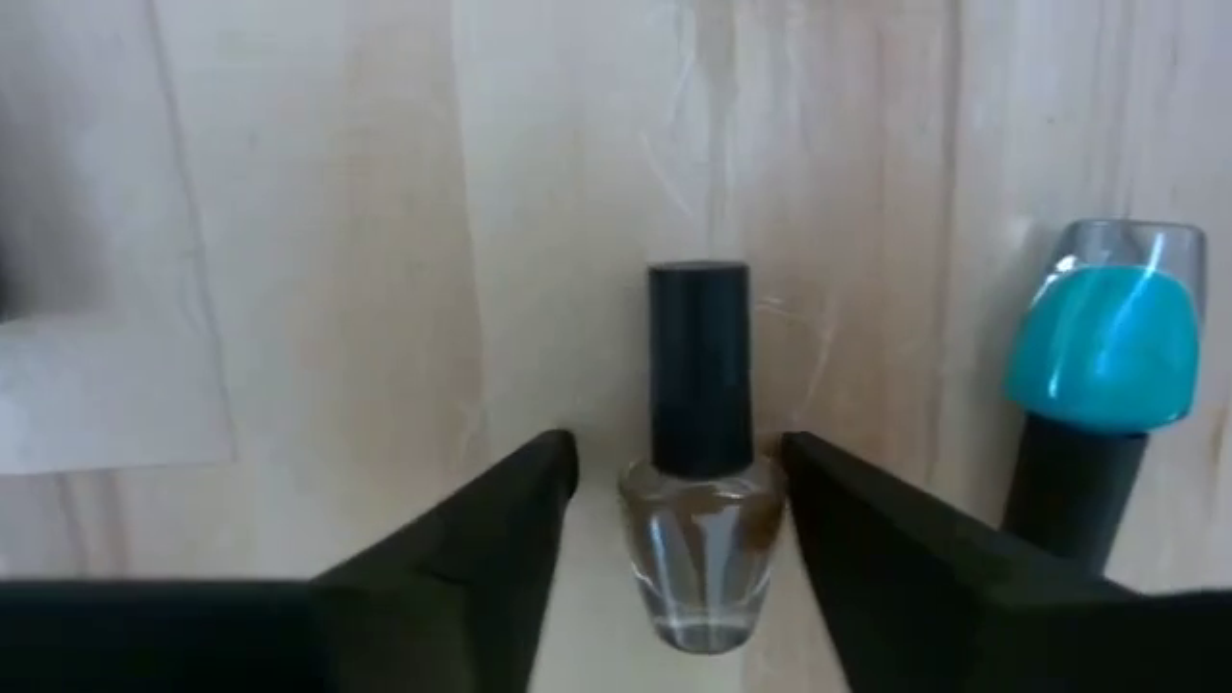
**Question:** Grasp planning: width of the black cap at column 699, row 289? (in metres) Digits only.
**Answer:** 0.013

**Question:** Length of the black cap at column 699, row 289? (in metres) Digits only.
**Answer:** 0.029

